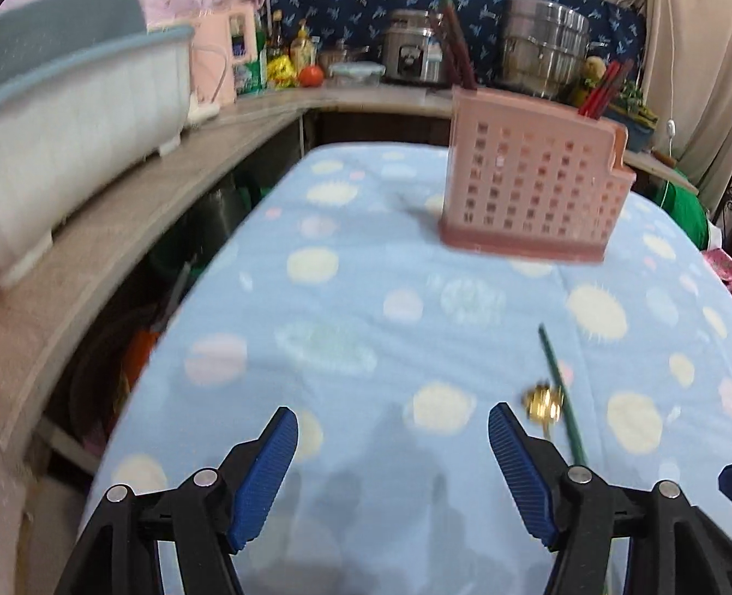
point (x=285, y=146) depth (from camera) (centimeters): 71.3
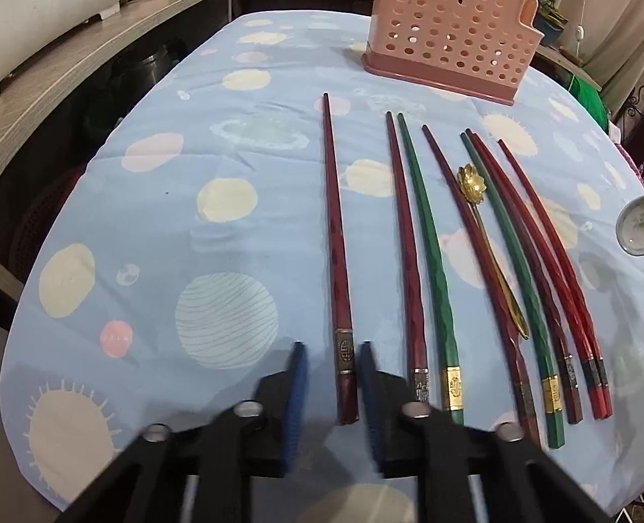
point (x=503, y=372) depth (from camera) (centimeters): 12.8
